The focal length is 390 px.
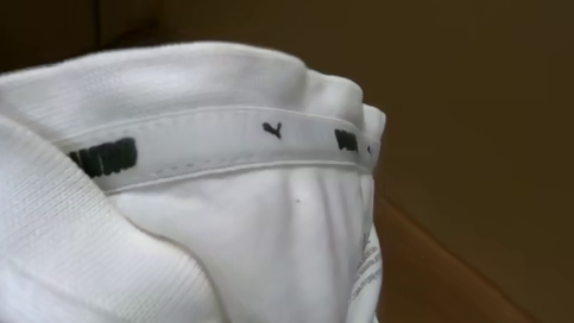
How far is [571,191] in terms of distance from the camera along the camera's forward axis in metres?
0.408

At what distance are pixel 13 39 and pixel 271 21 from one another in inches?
11.14

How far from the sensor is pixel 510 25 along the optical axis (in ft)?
1.135

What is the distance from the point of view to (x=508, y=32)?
0.350 m

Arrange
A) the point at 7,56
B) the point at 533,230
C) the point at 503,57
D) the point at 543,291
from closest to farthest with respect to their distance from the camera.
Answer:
the point at 503,57, the point at 7,56, the point at 533,230, the point at 543,291

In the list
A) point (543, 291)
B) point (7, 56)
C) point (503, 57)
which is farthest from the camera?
point (543, 291)

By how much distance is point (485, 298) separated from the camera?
529 millimetres

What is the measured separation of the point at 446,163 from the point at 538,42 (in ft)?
0.537

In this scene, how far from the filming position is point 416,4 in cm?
37.4

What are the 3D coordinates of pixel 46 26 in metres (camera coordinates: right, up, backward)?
(-0.271, 0.152, -0.424)

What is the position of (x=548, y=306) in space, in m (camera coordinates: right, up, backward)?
(0.348, -0.194, -0.518)

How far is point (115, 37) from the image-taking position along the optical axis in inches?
20.38

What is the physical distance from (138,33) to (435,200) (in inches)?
18.20

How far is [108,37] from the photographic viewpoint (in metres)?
0.508

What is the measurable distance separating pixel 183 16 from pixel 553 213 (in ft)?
1.695

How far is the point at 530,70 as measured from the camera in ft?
1.181

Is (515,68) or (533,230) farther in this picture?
(533,230)

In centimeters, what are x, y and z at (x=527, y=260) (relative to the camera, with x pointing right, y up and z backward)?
(30.2, -12.5, -49.0)

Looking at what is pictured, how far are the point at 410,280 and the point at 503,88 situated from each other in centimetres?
25.6

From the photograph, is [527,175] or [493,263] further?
[493,263]

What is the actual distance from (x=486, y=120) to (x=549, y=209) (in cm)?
12.9

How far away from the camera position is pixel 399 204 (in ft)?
1.778

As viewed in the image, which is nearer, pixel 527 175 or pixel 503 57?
pixel 503 57
